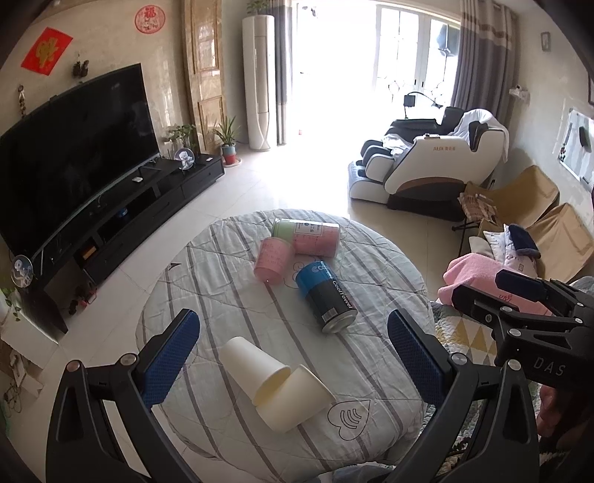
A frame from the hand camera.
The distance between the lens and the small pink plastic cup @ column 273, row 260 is forty centimetres.
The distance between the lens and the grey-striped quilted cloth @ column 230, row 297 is forty centimetres.
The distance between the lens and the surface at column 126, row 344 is ninety-four centimetres.
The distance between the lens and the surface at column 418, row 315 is thirty-seven centimetres.
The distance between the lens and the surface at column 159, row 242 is one hundred fifty centimetres.
